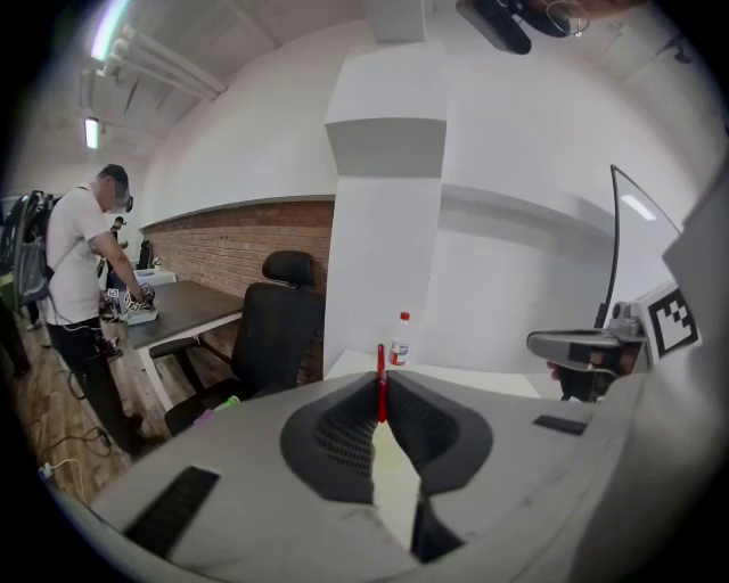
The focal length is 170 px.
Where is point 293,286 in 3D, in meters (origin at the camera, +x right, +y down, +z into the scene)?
(-0.432, -0.012, 0.914)

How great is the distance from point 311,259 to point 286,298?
238 mm

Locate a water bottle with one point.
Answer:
(399,338)

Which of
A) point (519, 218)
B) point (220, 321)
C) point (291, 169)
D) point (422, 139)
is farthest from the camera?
point (220, 321)

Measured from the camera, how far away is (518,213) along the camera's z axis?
0.611 meters

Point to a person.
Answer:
(81, 285)

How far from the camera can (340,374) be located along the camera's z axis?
1.752 ft

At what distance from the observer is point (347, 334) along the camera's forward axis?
702 mm

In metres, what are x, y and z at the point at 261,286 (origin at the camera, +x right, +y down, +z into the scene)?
(-0.606, -0.012, 0.861)

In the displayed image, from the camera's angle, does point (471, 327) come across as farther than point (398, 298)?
Yes

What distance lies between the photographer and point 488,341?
0.738m

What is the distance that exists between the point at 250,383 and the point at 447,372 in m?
0.944

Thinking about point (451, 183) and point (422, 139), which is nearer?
point (422, 139)

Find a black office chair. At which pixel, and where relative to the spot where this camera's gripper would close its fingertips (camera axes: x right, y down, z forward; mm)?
[268, 331], offset (-514, 162, 654)

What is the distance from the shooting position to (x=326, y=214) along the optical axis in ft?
2.751

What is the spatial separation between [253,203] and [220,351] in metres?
1.426

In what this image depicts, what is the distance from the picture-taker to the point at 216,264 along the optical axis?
1097mm

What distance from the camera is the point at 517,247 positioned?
64.1 centimetres

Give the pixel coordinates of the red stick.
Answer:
(382, 383)

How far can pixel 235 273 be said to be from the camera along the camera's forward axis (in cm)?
105.8

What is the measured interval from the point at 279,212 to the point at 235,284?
0.646 metres
